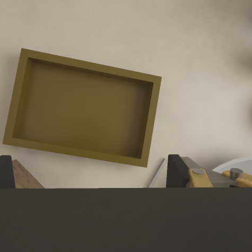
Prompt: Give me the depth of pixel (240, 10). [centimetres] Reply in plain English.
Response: I'd estimate 22.1 cm.

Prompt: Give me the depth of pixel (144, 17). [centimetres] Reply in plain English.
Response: I'd estimate 20.4 cm.

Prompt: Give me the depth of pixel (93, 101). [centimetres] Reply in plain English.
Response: I'd estimate 19.1 cm.

